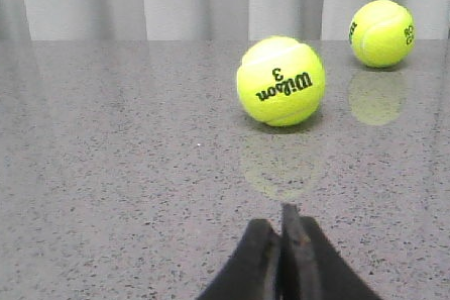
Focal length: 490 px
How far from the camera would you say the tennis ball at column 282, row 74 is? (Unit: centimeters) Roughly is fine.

35 cm

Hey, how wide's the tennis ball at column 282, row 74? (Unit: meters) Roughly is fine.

0.06 m

